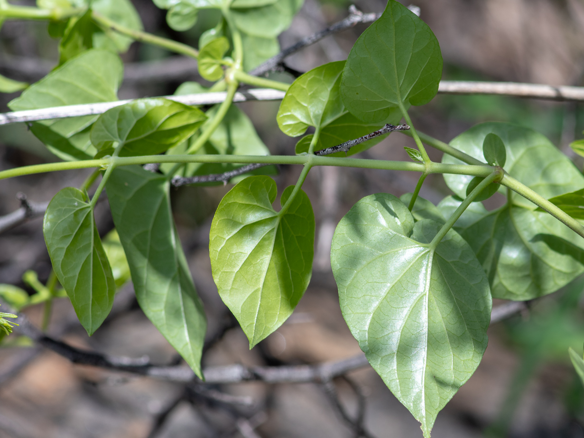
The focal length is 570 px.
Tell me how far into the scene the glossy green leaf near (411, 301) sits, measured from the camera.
16.0 cm

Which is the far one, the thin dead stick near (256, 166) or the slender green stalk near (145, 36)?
The slender green stalk

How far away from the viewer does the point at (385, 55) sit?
16.5 cm

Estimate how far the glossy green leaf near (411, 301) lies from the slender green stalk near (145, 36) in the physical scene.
16.2 cm

